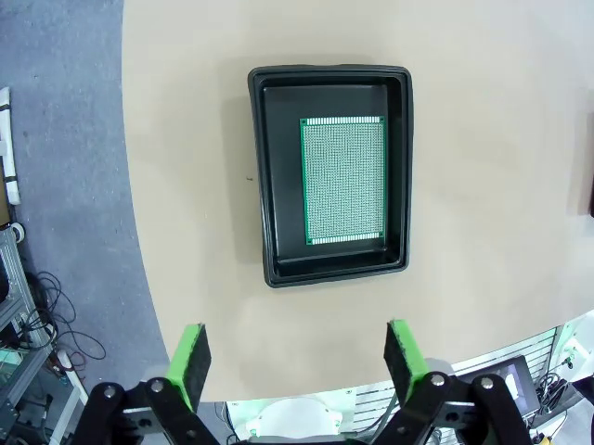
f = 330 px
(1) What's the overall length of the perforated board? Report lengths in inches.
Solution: 4.7
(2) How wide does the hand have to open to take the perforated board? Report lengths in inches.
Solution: 3.1
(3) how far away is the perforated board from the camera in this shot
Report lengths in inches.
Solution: 12.1
